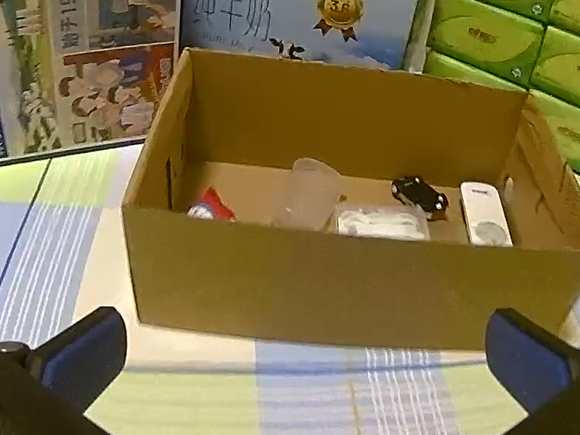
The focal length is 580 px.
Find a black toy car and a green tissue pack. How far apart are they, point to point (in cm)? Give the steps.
Black toy car: pixel (420, 195), depth: about 55.5 cm
Green tissue pack: pixel (554, 37), depth: about 57.8 cm
Offset in the image plane: about 23.0 cm
Depth offset = 57.8 - 55.5 = 2.3 cm
Straight-line distance = sqrt(offset in the image plane^2 + depth offset^2) = sqrt(23.0^2 + 2.3^2) = 23.1 cm
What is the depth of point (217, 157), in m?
0.578
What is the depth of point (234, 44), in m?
0.600
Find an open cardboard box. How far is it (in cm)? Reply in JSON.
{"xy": [362, 279], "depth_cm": 37.8}
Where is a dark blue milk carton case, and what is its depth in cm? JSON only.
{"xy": [34, 45], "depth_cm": 47.0}
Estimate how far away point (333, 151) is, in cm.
57.1
